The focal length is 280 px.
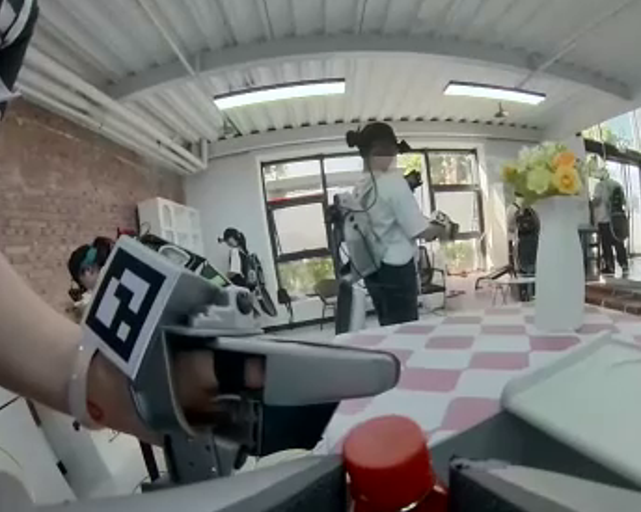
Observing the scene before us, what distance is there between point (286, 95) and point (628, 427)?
3.17 metres

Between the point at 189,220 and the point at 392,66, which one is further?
the point at 189,220

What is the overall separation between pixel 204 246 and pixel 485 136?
4852mm

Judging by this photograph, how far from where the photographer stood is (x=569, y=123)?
3395 mm

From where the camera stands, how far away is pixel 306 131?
14.180 ft

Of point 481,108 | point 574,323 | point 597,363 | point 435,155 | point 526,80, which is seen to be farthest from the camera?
point 435,155

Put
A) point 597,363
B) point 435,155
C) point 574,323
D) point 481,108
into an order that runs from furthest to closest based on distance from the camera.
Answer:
point 435,155, point 481,108, point 574,323, point 597,363

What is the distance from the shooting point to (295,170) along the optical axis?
4.63 meters

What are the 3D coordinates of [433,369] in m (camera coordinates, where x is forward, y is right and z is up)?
(0.342, 0.152, -0.155)

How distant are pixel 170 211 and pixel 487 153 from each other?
4.68 meters

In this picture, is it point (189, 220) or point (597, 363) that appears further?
point (189, 220)

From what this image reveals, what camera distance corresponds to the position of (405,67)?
287.0 centimetres

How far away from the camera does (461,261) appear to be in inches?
170.39

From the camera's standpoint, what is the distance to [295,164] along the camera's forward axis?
462.1cm

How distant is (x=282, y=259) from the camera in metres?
4.76

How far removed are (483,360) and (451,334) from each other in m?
0.14

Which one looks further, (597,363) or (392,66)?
(392,66)

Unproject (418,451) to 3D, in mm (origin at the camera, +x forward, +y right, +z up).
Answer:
(72, 29, -63)

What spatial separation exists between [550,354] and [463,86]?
310.5 cm

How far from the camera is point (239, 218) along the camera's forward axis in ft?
15.05

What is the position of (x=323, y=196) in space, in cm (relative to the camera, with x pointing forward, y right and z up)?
(463.8, 3.1, 95.4)

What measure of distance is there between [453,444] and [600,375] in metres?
0.12

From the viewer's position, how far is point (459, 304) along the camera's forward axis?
139.54 inches
